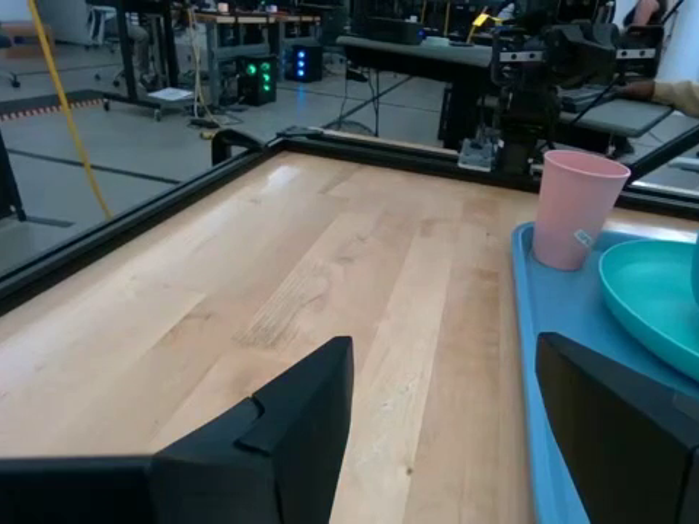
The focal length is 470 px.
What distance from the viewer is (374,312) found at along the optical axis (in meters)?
0.401

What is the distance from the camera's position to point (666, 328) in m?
0.390

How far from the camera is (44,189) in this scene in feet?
9.277

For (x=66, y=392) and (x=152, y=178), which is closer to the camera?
(x=66, y=392)

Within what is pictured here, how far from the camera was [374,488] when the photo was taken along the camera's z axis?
253 millimetres

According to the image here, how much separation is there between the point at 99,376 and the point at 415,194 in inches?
18.24

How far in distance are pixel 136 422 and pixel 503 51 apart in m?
0.502

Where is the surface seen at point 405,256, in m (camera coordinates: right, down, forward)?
(0.060, -0.005, 0.496)

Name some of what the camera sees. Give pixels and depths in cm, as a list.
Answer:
- cup [578, 208]: 44.5 cm

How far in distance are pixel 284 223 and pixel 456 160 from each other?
360 mm

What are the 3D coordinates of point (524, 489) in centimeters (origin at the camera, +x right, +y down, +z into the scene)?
(9.8, 12.8, 25.3)

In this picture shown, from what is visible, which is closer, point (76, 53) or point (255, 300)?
point (255, 300)

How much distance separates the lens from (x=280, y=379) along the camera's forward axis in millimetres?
84

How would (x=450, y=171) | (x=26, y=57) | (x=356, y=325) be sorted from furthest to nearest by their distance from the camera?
(x=26, y=57) → (x=450, y=171) → (x=356, y=325)

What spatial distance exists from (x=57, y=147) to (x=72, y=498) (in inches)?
155.90

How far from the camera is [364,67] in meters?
1.392

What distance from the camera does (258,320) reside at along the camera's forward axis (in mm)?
382

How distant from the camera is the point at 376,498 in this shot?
0.812 feet
